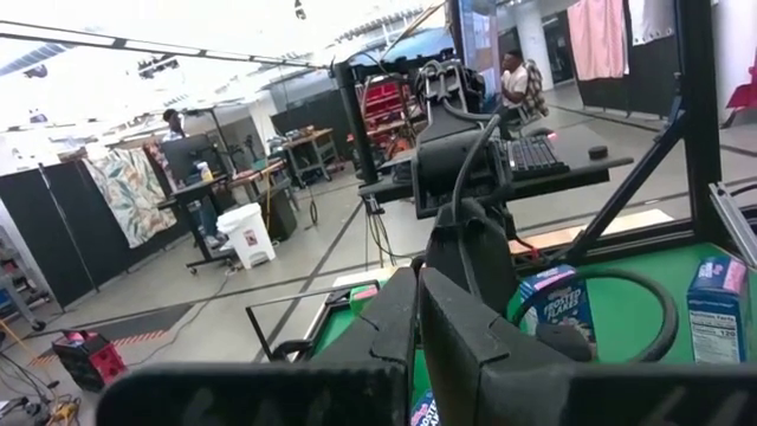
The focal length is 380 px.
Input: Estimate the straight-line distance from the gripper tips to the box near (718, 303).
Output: Roughly 42 centimeters.
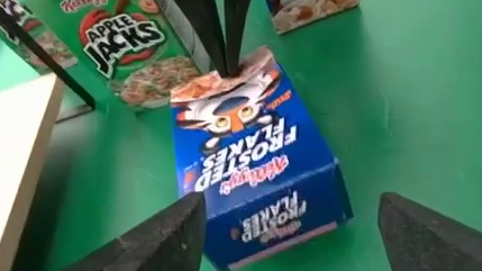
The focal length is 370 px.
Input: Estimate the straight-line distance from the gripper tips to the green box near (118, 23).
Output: Roughly 18 centimeters.
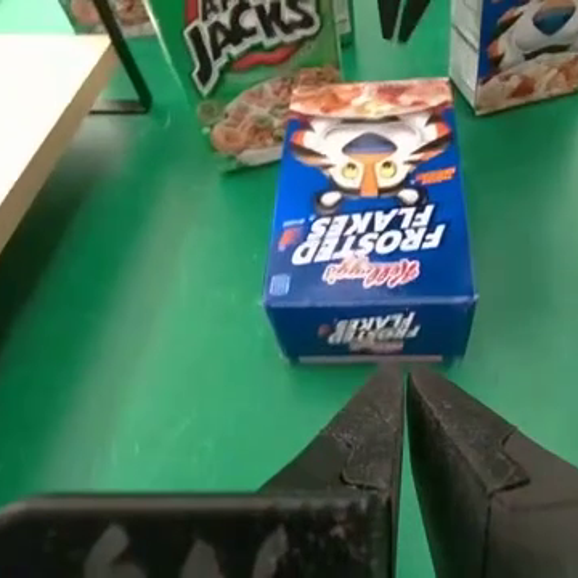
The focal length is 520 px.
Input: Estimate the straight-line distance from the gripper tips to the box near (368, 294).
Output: Roughly 6 centimeters.
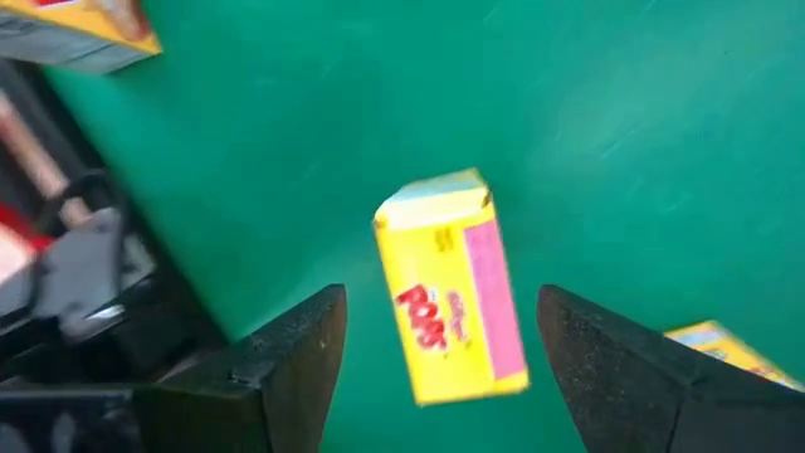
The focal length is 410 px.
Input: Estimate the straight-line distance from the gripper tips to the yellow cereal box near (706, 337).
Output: Roughly 21 centimeters.
